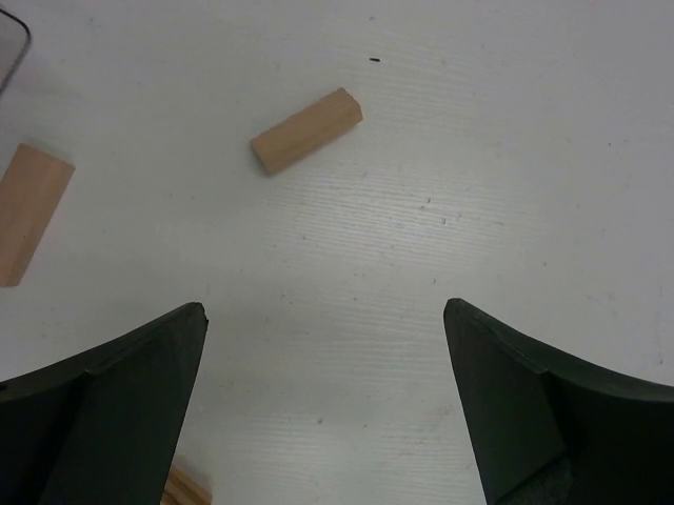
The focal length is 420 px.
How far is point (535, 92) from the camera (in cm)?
31.0
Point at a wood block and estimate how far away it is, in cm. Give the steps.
Pixel: (326, 120)
Edge pixels: (260, 158), (356, 101)
Apparent size = √((356 - 260)² + (158 - 101)²) = 112 px
Actual size ≈ 7.6 cm
Depth = focal length · actual size / apparent size = 420 · 7.6 / 112 = 28.5 cm
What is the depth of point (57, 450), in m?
0.072
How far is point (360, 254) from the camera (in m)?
0.298
